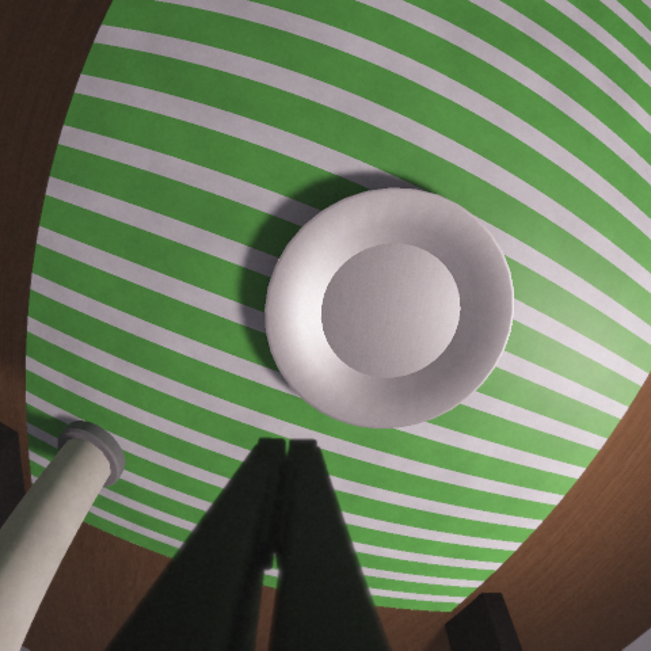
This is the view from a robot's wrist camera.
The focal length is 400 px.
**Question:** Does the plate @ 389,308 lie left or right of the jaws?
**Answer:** I'm going with right.

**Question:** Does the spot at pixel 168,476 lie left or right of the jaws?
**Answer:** I'm going with left.

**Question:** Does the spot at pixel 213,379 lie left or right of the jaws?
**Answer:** I'm going with left.

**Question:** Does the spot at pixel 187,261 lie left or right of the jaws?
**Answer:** I'm going with left.

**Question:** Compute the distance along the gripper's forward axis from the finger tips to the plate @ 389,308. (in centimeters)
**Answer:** Looks like 26.0 cm.

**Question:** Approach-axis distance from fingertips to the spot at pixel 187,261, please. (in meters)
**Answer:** About 0.259 m.

